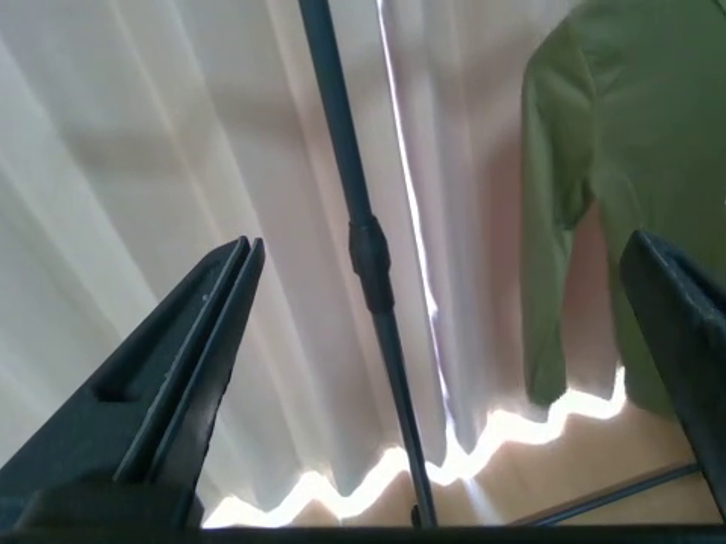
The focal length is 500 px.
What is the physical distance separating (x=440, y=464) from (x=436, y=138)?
2.506ft

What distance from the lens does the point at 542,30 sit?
63.0cm

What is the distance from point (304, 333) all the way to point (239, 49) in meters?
0.44

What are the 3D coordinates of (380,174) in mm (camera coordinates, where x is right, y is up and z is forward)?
(25, 139, 702)

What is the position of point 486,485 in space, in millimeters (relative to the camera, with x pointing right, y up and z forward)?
(272, -474, 1067)

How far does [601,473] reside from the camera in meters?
1.03

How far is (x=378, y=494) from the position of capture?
3.613 ft

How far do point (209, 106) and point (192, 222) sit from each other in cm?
17.8

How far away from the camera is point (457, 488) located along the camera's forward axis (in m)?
1.07

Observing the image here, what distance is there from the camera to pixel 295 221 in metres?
0.73

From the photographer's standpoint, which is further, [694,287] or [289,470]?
[289,470]

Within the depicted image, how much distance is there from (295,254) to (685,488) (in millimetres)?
925

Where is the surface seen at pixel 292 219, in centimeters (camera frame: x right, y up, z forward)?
(-10.2, 7.6, 72.9)

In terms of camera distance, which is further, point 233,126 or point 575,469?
point 575,469

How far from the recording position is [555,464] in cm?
106.7

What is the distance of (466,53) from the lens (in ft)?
2.09

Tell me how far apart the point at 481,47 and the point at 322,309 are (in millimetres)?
459

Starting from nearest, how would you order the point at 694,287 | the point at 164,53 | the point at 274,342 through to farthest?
the point at 694,287 → the point at 164,53 → the point at 274,342

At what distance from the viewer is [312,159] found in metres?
0.69

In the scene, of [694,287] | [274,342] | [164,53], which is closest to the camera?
[694,287]

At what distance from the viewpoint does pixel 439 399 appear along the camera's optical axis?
99.0cm

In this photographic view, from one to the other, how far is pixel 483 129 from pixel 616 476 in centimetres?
81.8

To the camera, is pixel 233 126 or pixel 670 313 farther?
pixel 233 126
